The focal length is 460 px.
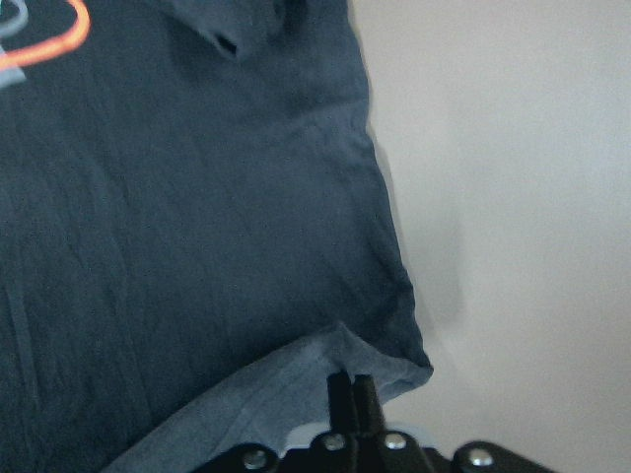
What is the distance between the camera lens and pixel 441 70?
0.27 m

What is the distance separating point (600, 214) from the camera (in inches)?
10.13

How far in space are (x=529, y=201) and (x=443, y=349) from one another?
9.9 centimetres

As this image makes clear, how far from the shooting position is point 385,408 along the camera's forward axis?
260 millimetres

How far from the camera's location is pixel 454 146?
263mm

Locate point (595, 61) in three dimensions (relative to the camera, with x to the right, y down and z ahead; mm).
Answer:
(159, -99, 259)

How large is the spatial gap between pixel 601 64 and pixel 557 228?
0.318ft

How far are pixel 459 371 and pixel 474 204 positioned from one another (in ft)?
0.32

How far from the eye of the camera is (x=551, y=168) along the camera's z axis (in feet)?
0.85

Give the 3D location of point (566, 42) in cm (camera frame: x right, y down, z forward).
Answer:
(14.3, -11.0, 26.0)

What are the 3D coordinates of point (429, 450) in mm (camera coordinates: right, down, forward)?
(27, 52, 109)

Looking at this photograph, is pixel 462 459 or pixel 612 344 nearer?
pixel 462 459

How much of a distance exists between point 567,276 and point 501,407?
8.5 cm

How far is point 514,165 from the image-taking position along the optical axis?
26.1 cm

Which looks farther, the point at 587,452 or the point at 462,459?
the point at 587,452

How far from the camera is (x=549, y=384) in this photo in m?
0.27

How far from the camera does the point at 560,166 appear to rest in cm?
25.9

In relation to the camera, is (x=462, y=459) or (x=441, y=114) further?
(x=441, y=114)

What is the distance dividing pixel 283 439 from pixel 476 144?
7.46 inches

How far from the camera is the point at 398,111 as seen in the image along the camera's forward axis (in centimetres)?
26.5

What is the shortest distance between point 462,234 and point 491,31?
0.12 meters
